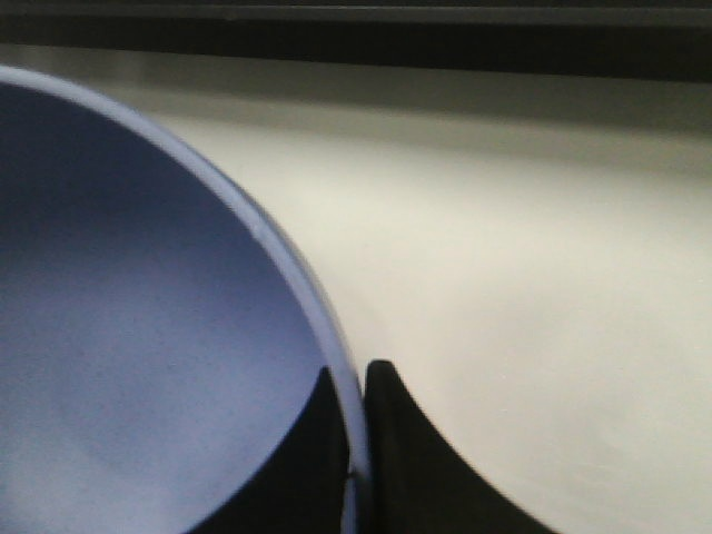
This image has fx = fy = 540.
Does the point at (517, 353) sit beyond the 60 centimeters mark from the camera? Answer yes or no.
no

how far is the point at (517, 353) from the point at (27, 102) in real life
Answer in centimeters. Digits only.
30.1

Now find how far the point at (676, 288) is from the point at (243, 493). Answer in centimeters. Digits only.
29.6

What is the distance between the camera and the point at (27, 102)? Answer in centimeters. Digits only.
11.8

how much further back is the point at (491, 63) compared to the point at (243, 493)
Answer in centimeters. Digits only.
19.9

